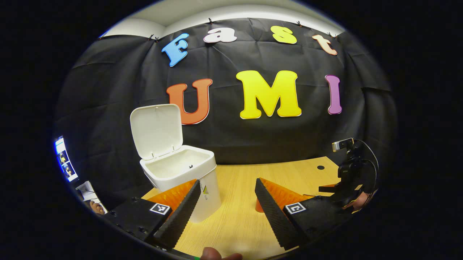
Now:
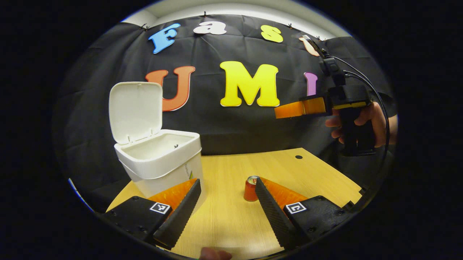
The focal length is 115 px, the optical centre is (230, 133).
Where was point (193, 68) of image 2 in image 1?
[210, 81]
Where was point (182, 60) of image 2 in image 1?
[198, 72]
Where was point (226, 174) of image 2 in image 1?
[245, 184]
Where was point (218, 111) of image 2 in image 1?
[238, 123]
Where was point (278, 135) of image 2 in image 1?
[301, 145]
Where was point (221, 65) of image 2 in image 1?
[237, 75]
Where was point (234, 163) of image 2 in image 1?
[254, 173]
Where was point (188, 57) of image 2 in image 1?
[204, 69]
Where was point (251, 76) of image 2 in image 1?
[270, 85]
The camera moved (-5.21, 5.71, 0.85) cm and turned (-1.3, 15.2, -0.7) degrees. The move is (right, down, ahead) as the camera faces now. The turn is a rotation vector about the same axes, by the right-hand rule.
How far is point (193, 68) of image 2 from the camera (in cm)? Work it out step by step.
Match in image 1: (210, 81)
Lens distortion: too large to triangulate
Depth by eye ~ 52.5 cm
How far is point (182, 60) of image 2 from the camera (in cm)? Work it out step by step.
Match in image 1: (198, 72)
Lens distortion: too large to triangulate
Depth by eye ~ 50.2 cm
